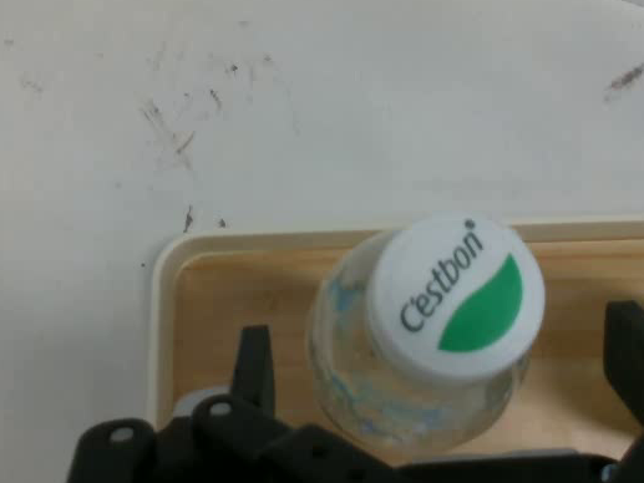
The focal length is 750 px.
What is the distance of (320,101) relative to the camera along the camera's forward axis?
13.93 inches

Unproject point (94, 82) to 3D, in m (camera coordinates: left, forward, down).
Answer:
(0.106, 0.354, -0.074)

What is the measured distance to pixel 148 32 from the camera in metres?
0.361

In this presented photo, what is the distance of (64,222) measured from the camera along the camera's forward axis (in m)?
0.336

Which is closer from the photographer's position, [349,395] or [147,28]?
[349,395]

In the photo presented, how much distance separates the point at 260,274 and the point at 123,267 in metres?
0.061

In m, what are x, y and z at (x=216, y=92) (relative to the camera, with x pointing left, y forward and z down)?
(0.050, 0.354, -0.070)

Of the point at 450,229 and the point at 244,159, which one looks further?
the point at 244,159

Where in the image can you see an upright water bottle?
(431, 326)

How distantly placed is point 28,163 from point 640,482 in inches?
12.03

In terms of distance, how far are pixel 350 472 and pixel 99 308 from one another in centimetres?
24.1

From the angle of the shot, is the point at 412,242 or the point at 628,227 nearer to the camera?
the point at 412,242

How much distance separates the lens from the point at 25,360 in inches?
12.60

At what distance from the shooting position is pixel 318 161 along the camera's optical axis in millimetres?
346

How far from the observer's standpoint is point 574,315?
32.7cm

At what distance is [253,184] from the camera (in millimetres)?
343

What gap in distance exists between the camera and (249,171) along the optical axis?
0.344 metres

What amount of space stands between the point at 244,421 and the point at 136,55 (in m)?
0.267
